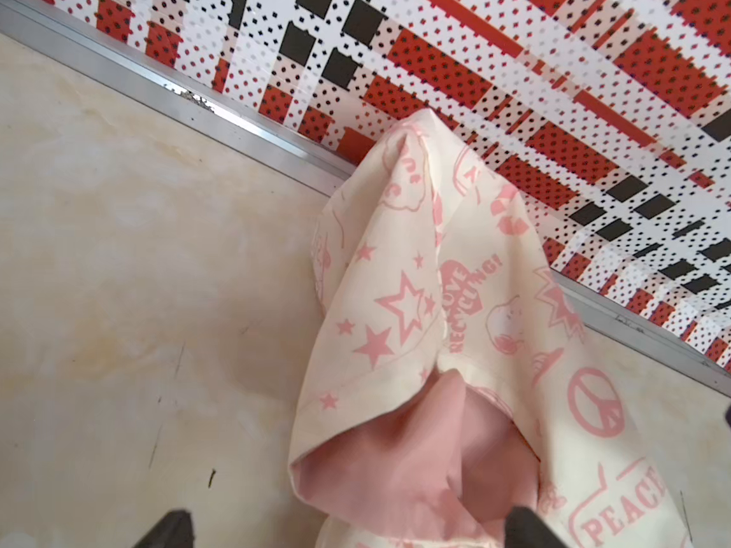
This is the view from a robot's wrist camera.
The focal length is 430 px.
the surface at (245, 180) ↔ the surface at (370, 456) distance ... 16.6 centimetres
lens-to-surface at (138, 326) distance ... 18.7 centimetres
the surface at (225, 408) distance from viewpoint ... 18.9 centimetres
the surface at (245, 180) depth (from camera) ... 25.1 centimetres
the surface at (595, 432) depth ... 21.6 centimetres
